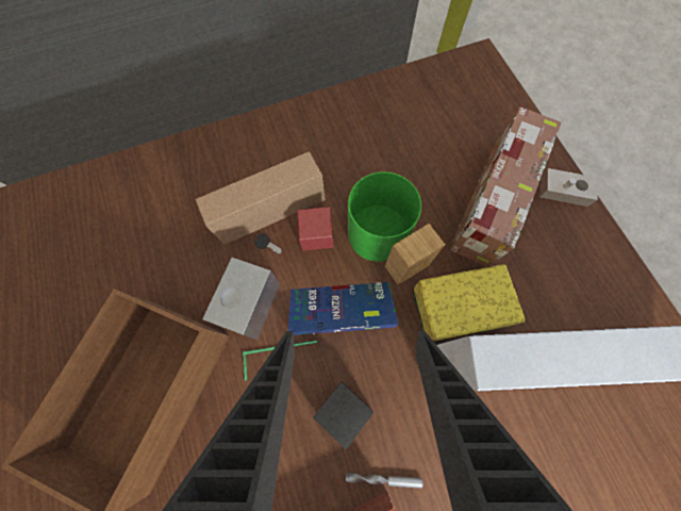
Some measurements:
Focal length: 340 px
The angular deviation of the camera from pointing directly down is 18 degrees.
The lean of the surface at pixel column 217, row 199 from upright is 90 degrees.
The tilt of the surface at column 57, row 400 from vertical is 0 degrees.
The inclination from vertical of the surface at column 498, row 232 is 89 degrees.
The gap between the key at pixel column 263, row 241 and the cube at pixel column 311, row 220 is 26 mm.
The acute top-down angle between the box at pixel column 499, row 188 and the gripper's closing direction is 63 degrees.
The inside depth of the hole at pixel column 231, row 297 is 7 mm.
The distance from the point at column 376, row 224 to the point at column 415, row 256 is 104 mm.
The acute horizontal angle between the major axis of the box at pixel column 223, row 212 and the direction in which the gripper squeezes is 26 degrees.
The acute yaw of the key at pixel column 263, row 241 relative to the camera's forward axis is 65 degrees.
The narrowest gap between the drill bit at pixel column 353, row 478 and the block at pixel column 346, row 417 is 29 mm.
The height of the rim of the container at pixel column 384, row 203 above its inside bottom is 77 mm.
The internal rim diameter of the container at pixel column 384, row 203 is 74 mm.
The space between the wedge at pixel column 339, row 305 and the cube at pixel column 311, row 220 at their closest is 48 mm.
